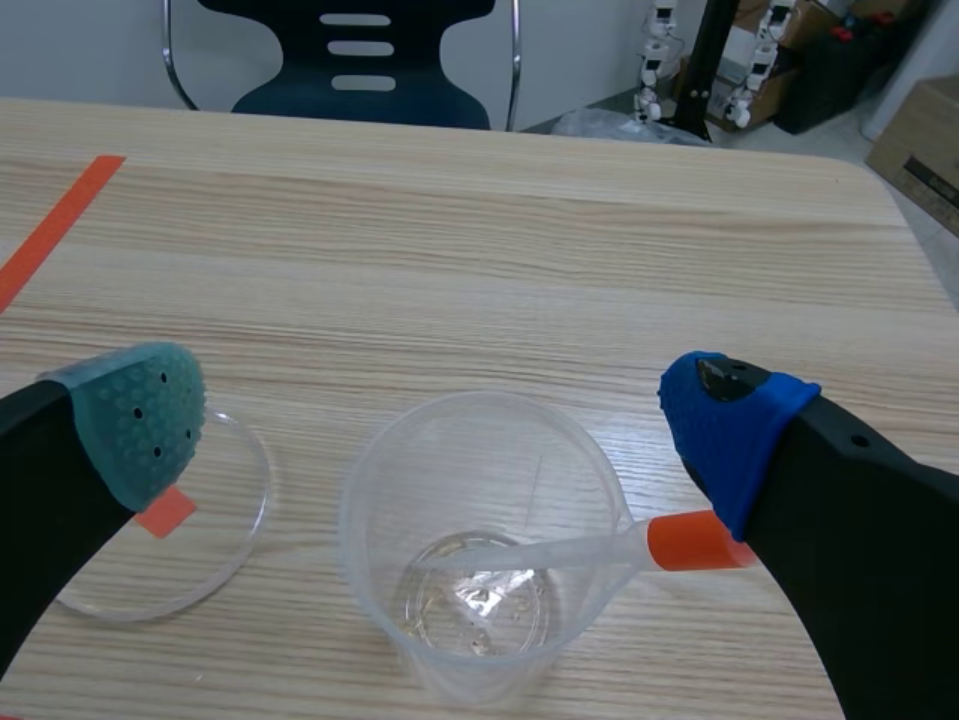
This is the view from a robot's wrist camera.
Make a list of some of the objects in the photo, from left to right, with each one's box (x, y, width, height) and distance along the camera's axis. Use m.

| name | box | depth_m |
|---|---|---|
| orange tape strip | [0, 156, 124, 158] | 0.327 |
| clear petri dish | [58, 406, 213, 216] | 0.228 |
| orange tape strip | [135, 486, 61, 52] | 0.244 |
| dark blue chair | [163, 0, 358, 130] | 0.964 |
| clear plastic bag | [551, 108, 159, 39] | 1.471 |
| cardboard box | [674, 57, 125, 75] | 1.624 |
| cardboard box | [866, 75, 93, 161] | 1.485 |

